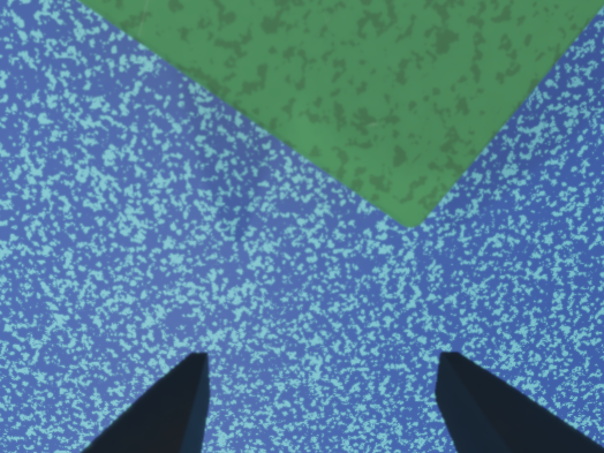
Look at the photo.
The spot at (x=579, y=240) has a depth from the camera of 5in.
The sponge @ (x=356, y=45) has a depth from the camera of 3in.
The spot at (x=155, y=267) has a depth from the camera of 5in.
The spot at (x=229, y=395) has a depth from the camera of 5in.
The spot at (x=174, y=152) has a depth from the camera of 4in.
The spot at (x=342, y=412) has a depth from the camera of 6in.
